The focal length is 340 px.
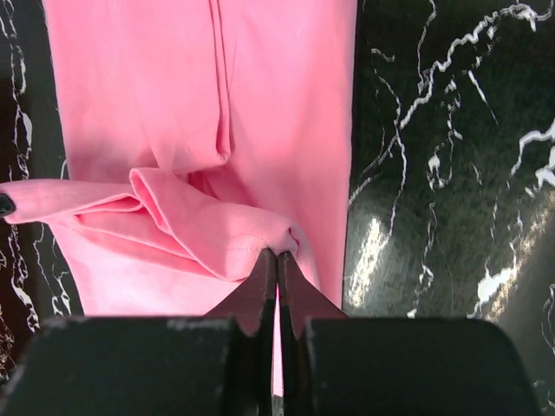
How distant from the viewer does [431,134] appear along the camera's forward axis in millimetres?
191

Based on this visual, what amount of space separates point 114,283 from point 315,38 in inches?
9.00

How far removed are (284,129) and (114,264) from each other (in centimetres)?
16.1

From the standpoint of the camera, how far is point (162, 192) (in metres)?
0.181

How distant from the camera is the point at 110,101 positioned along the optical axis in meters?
0.238

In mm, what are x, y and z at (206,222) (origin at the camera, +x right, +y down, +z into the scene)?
(-37, 5, 171)

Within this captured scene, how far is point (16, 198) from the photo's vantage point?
22.1 centimetres

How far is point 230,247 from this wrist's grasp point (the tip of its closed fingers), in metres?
0.025

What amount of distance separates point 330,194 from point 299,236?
0.056 metres

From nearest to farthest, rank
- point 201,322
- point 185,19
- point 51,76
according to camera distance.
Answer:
point 201,322 → point 185,19 → point 51,76

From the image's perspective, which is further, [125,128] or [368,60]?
[125,128]

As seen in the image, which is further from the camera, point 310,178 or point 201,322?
point 310,178

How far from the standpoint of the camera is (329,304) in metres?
0.087

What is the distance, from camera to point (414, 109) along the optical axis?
190mm

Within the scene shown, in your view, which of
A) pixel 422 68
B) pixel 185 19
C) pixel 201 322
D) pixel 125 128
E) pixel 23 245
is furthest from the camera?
pixel 23 245

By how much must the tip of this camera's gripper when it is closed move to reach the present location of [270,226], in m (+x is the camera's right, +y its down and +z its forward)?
(-0.003, -0.013, 0.002)

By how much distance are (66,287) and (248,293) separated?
1.040 feet

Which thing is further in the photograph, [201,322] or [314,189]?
[314,189]

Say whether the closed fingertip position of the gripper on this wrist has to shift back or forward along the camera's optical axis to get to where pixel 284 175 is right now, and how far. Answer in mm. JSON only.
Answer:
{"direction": "forward", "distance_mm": 57}

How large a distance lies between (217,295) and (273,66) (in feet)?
0.483

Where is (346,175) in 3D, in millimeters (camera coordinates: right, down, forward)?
(39, -22, 204)

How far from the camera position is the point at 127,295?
0.870 feet

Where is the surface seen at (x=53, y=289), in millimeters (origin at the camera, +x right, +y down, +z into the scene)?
(-231, 78, 340)

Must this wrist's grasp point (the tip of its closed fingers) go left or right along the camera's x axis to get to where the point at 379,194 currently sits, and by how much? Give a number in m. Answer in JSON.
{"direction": "right", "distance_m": 0.063}

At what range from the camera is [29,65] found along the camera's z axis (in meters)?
0.261

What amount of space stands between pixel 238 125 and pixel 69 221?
0.123 metres

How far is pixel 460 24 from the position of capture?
17.1cm
